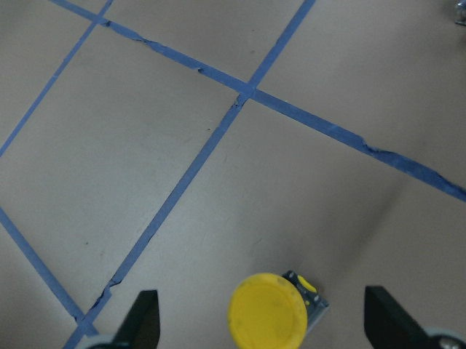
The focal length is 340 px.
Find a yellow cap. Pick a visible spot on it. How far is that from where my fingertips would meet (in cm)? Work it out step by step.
Where the fingertips would meet: at (259, 298), depth ≈ 16.0 cm
Yellow cap: at (267, 315), depth ≈ 15.4 cm
Forward = object depth − fingertip depth = 15.4 − 16.0 = -0.6 cm
Right of the fingertips ≈ 0.3 cm
Down from the fingertips ≈ 0.6 cm
Distance = √(forward² + right² + down²) = √((-0.6)² + 0.3² + 0.6²) = 0.9 cm
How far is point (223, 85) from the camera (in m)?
0.302
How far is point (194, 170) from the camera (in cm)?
28.6
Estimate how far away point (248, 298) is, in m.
0.159
